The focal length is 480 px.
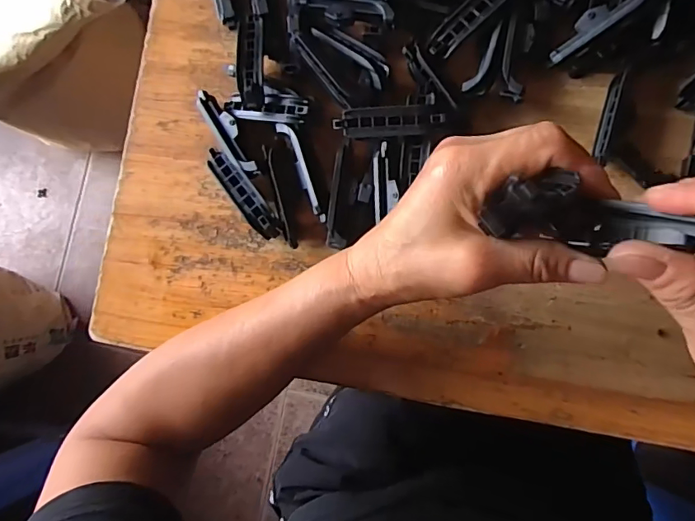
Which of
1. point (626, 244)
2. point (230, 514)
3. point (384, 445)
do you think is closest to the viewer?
point (626, 244)

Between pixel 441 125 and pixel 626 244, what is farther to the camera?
pixel 441 125

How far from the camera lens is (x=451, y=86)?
1.037 feet

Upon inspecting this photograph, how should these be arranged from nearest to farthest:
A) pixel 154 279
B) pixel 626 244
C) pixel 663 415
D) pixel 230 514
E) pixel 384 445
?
pixel 626 244 → pixel 663 415 → pixel 154 279 → pixel 384 445 → pixel 230 514

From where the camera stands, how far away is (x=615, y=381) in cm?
30.1

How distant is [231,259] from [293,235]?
0.050m

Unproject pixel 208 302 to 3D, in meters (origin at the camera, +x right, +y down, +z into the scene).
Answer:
(-0.098, 0.029, 0.338)

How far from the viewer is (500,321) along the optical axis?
1.022 ft

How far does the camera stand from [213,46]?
1.177 ft

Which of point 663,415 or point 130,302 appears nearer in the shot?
point 663,415

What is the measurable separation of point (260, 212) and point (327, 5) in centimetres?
14.8

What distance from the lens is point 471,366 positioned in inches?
12.28

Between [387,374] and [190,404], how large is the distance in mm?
124

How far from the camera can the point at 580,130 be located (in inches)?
12.56

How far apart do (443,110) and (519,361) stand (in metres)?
0.169

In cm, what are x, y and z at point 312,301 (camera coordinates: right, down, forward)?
(-1.8, 2.1, 25.0)

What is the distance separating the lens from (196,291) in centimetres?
33.9

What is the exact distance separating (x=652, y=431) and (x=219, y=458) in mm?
938

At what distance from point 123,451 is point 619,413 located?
30.0cm

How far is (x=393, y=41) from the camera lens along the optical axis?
32.8cm

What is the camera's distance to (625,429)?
298 mm

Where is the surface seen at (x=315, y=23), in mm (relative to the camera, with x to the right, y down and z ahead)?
(-22, -166, 336)
